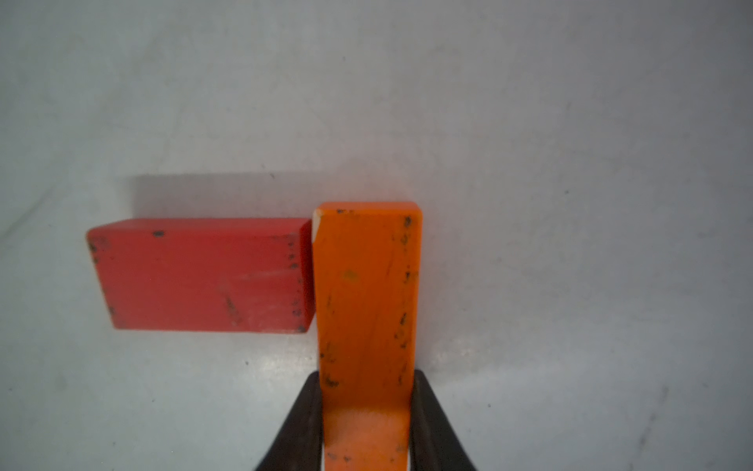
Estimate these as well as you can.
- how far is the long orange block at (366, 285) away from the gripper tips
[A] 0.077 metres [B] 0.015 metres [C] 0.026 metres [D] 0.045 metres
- D
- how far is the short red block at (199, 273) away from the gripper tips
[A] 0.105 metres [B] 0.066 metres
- B
